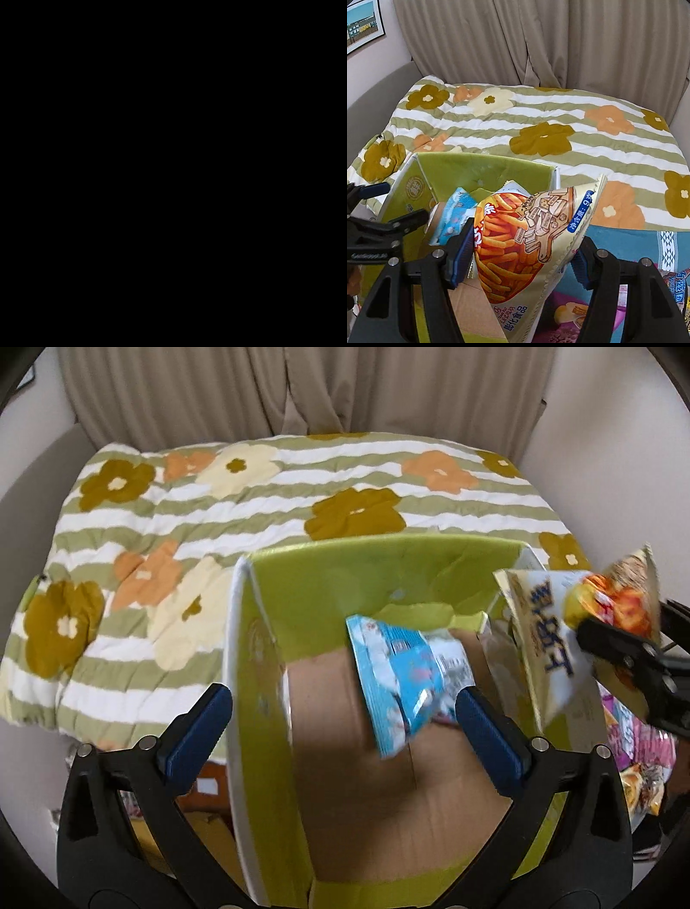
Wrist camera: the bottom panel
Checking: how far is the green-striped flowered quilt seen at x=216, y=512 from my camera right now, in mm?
627
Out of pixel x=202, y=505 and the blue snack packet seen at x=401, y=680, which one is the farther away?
pixel x=202, y=505
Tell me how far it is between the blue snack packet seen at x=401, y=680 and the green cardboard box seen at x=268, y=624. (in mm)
111
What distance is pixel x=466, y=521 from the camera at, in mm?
677
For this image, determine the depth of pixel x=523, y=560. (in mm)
202
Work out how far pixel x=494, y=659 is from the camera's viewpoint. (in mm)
251
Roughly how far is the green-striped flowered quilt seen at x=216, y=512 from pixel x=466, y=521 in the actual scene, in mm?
702
